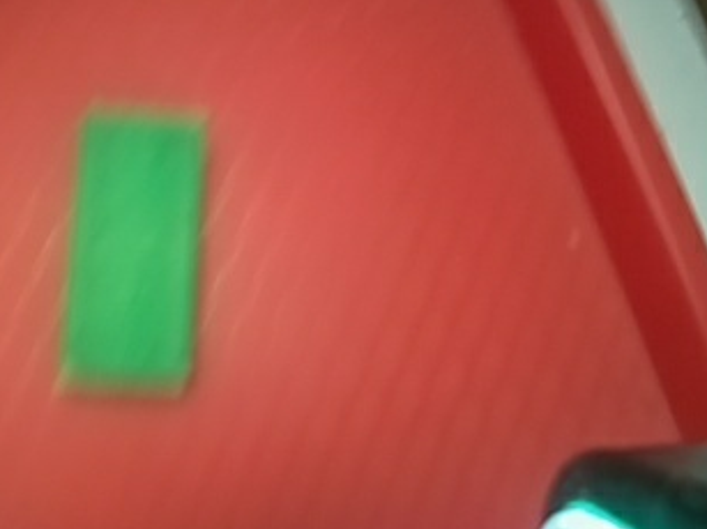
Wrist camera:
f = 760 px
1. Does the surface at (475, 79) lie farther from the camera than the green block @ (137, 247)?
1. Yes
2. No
1
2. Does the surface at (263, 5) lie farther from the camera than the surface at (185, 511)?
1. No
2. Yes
2
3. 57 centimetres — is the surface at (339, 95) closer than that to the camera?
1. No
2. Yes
2
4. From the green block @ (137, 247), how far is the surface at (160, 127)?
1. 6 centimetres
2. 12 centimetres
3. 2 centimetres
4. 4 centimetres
4
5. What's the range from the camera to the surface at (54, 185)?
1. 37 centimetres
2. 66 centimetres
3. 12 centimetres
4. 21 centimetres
4
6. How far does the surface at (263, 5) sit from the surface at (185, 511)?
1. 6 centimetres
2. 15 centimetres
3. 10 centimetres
2
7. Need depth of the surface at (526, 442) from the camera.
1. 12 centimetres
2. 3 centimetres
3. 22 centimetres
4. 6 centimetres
3
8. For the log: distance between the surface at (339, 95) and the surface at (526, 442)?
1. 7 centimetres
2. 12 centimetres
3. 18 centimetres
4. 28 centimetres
2
